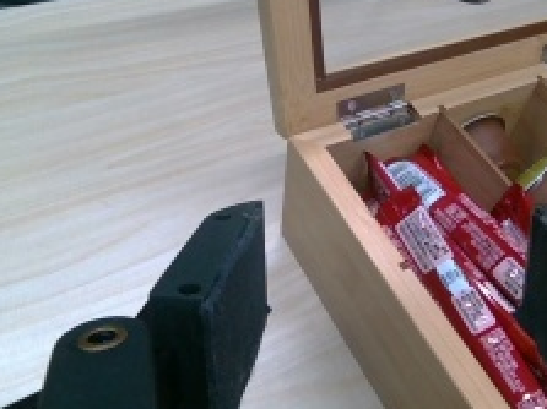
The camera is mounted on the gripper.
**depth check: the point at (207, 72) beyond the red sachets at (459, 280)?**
Yes.

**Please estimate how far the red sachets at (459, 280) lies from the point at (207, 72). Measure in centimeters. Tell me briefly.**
roughly 25.0 centimetres

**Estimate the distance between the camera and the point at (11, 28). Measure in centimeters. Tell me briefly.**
Roughly 40.0 centimetres from the viewpoint.

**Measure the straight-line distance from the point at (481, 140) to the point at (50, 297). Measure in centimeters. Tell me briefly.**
Just about 22.8 centimetres.

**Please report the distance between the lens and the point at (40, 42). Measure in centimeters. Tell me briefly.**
Depth: 39.2 centimetres.

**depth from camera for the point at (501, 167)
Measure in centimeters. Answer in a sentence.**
I'd estimate 26.7 centimetres.

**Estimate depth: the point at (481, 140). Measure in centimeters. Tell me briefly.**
About 26.9 centimetres.

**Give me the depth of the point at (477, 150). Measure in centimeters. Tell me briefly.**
Estimated at 23.8 centimetres.

